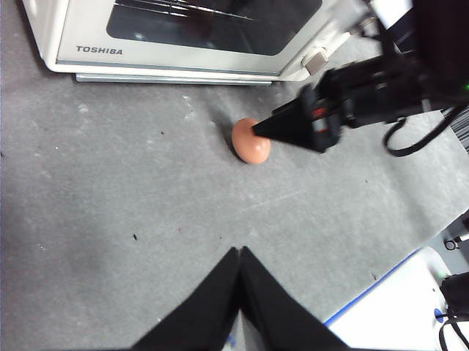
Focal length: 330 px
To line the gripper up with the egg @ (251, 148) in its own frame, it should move 1.3 cm to the right and 3.6 cm down.
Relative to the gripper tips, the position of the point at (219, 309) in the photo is lower.
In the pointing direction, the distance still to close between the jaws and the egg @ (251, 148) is 27.6 cm.
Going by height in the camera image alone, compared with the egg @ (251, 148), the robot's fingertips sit lower.
